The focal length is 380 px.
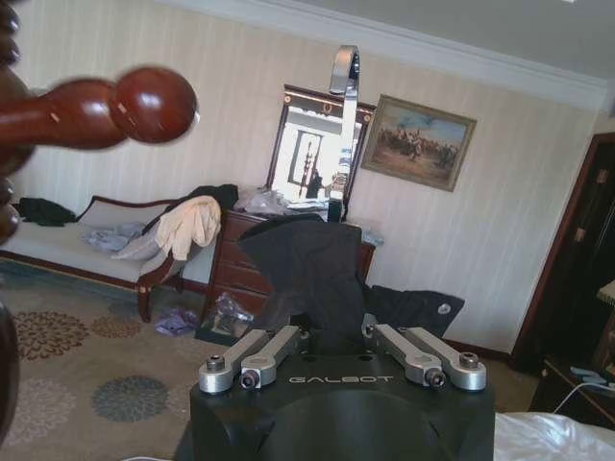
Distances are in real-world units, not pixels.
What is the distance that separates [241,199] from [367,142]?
1.153m

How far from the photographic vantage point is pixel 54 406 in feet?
5.788

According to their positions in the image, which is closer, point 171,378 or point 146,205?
point 171,378

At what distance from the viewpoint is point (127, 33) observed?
3.060 meters

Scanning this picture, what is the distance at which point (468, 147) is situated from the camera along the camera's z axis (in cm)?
316.8

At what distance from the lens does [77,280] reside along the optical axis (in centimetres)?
303.5

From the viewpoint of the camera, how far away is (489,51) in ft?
9.831

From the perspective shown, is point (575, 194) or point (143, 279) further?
point (575, 194)

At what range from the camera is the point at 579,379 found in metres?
1.987

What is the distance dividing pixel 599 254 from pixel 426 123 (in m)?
1.776

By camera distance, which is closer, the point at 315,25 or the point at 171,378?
the point at 171,378

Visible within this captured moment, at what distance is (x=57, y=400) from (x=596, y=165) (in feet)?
13.097

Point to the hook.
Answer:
(345,81)

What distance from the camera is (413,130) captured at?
3138 mm

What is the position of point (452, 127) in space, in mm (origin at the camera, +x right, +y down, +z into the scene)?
(1183, -901, 3131)

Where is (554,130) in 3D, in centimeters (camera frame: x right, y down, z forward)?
(204.2, -87.9, 312.6)

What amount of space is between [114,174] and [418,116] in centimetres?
263.4

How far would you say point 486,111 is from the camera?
10.209 feet
